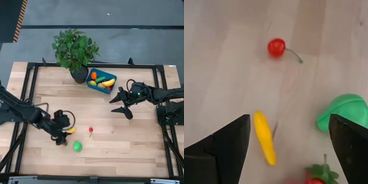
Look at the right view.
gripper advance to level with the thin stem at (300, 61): 15.0cm
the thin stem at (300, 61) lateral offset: Right 3.4cm
